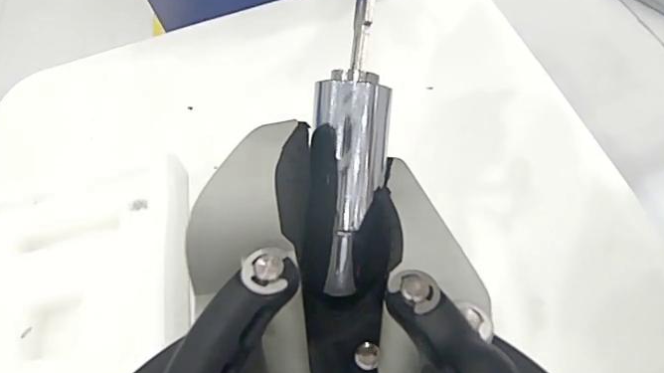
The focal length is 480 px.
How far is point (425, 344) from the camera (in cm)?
8.1
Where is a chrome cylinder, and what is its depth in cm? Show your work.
Position in the image: (353, 107)
Endpoints: (339, 294), (354, 77)
Size in the image = √((354 − 339)² + (294 − 77)²) = 218 px
Physical size ≈ 4.9 cm
Depth = focal length × physical size / size in the image = 480 × 4.9 / 218 = 10.8 cm
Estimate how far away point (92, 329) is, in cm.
35.2
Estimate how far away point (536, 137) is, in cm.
42.8
